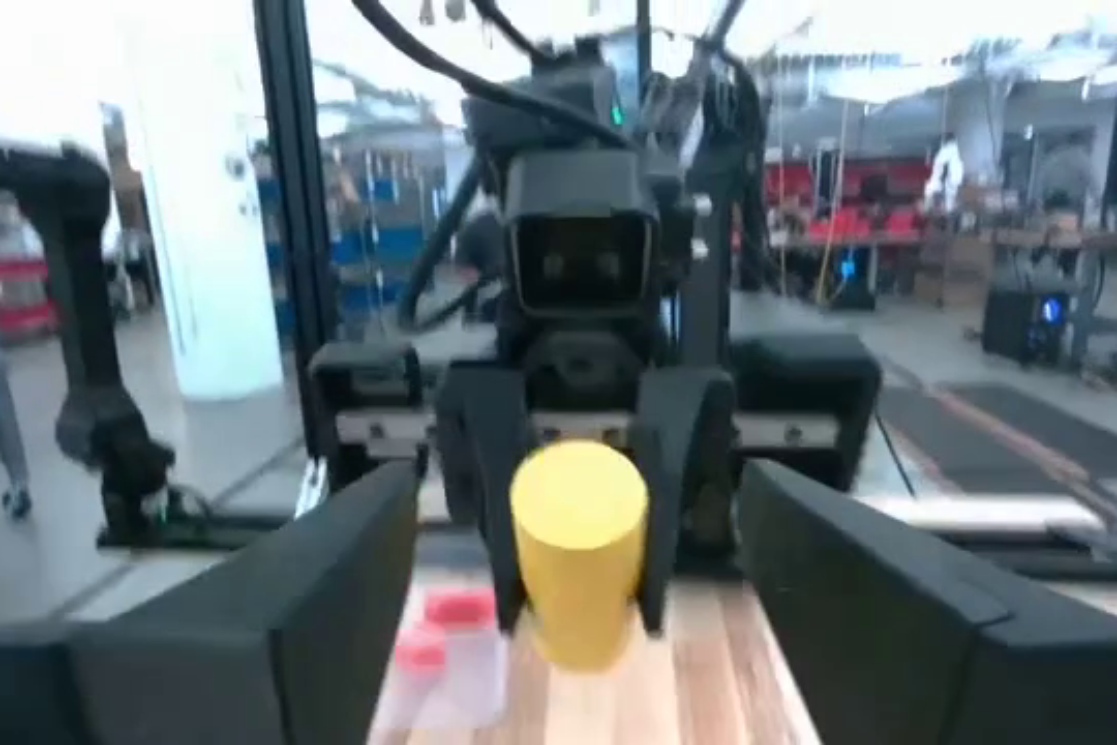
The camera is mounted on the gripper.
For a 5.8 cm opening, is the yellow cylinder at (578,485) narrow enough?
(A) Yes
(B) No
A
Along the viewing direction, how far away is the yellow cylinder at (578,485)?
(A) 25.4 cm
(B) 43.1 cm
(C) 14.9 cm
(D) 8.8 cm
C
